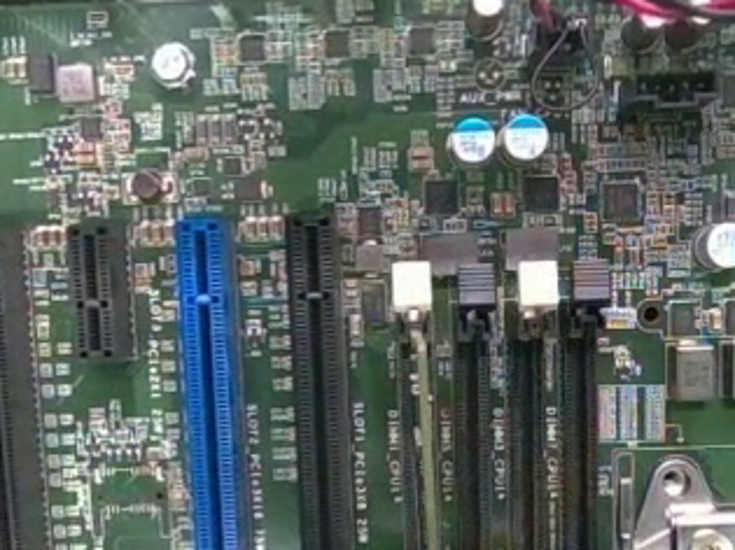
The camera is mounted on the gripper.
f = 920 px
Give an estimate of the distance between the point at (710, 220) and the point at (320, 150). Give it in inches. 2.9 inches
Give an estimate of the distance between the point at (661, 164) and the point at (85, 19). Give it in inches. 4.4 inches
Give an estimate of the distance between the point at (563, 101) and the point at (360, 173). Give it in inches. 1.6 inches
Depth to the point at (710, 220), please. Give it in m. 0.173 metres
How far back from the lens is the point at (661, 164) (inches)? 6.9 inches
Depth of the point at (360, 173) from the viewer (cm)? 17.8 centimetres
